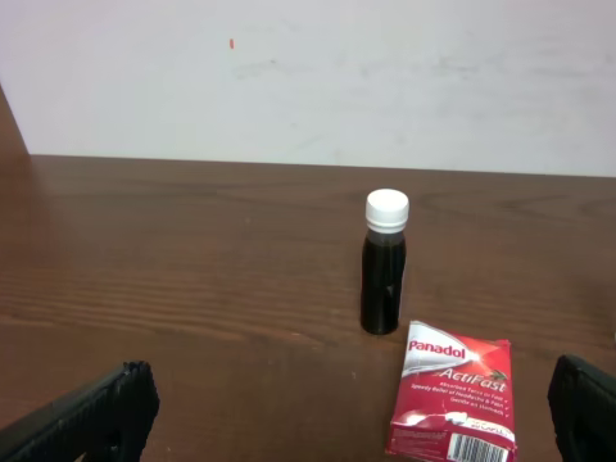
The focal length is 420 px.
what's the real distance the white wall seen at (377, 77) to the red Panadol packet seen at (454, 392)

0.422 m

camera distance: the red Panadol packet seen at (454, 392) less than the white wall seen at (377, 77)?

yes

Distance from camera: which is greater, the white cap seen at (386, 209) or the surface at (343, 35)?

the surface at (343, 35)

How far off is the surface at (381, 306) from whoever took this picture?

0.315 m

Tell me which of the surface at (537, 389) and the surface at (352, 262) sits nearer to the lens.

the surface at (537, 389)

Compute the depth of the surface at (377, 57) in camera coordinates.

0.527 m

